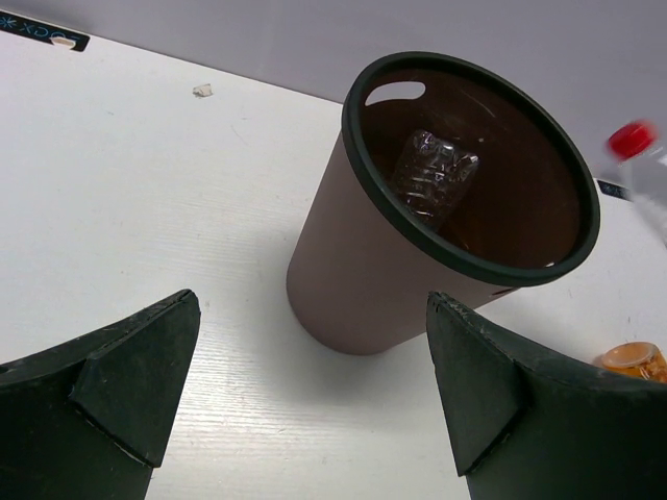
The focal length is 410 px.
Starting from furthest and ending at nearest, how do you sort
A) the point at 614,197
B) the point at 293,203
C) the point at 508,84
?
the point at 614,197 > the point at 293,203 > the point at 508,84

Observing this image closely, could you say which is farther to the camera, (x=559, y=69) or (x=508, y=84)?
(x=559, y=69)

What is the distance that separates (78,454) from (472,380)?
88 millimetres

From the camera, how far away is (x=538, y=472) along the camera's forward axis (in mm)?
72

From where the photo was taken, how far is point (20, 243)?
389mm

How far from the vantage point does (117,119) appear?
1.608ft

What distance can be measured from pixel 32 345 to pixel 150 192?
19.2 centimetres

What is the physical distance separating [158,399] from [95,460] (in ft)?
0.100

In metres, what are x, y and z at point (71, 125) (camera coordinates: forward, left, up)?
(0.467, 0.293, 0.148)

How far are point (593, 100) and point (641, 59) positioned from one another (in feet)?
0.237

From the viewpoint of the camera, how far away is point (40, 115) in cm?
46.1

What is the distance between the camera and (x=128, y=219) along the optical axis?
1.428 feet

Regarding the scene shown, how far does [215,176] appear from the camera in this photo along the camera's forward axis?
0.495 m

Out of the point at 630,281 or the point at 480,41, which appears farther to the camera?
the point at 630,281

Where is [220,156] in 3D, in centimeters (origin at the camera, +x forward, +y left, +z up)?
(51.1, 13.2, 12.2)

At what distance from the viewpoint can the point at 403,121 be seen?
14.02 inches

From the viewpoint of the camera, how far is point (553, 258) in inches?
11.05
